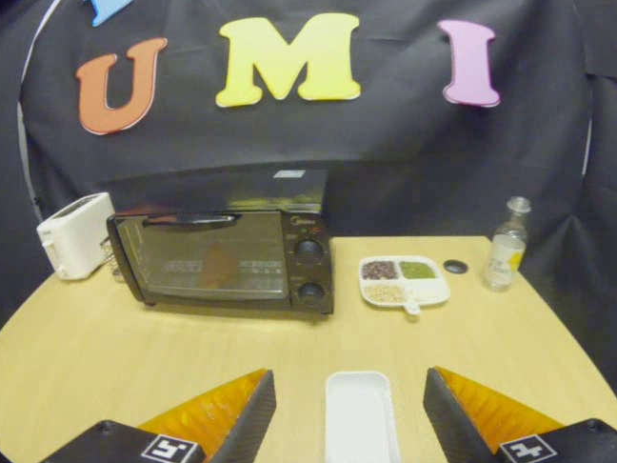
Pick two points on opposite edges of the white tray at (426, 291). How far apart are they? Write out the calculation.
Real span ~ 16.0 cm
Edges: (359, 284), (447, 284)
Span in pixels = 447 - 359 = 88 px
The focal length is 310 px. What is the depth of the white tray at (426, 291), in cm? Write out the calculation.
Depth = focal length * real span / span in pixels = 310 * 16.0 / 88 = 56.4 cm
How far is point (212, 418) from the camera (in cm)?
9.2
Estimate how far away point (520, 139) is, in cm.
69.7
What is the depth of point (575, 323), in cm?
77.1
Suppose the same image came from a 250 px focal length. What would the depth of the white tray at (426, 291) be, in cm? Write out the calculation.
Depth = focal length * real span / span in pixels = 250 * 16.0 / 88 = 45.5 cm
